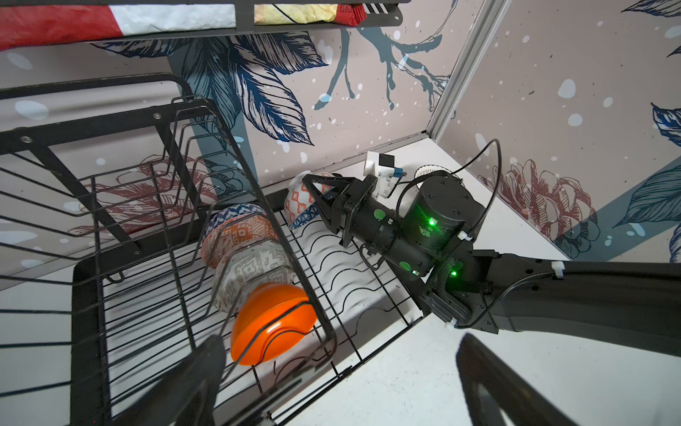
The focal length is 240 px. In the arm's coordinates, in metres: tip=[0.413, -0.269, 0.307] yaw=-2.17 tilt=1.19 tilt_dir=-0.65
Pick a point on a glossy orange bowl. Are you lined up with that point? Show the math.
Glossy orange bowl: at (273, 298)
Where the gripper would land if lowered vertically: (306, 407)
Gap right in the picture ≈ -0.050 m
Gap up in the picture ≈ 0.087 m
Picture right, in the arm's axes = (cos(yaw), sin(yaw)) = (cos(-2.17), sin(-2.17)) = (-0.564, -0.826)
Picture up, in the arm's axes = (-sin(yaw), cos(yaw)) = (0.826, -0.564)
Move = gap right × picture right + gap up × picture up = -0.050 × (-0.564, -0.826) + 0.087 × (0.826, -0.564) = (0.100, -0.008) m
Target = tip + move = (0.413, -0.269) + (0.100, -0.008) = (0.513, -0.277) m
Length of the move = √(0.100² + (-0.008)²) = 0.100 m
Lined up (within 0.02 m)? 0.100 ≥ 0.02, so no
